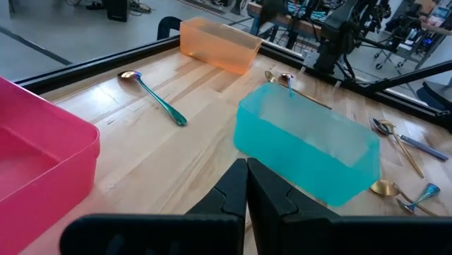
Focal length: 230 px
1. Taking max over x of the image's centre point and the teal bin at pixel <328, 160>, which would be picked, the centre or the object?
the object
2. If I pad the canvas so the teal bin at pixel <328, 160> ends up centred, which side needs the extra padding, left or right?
right
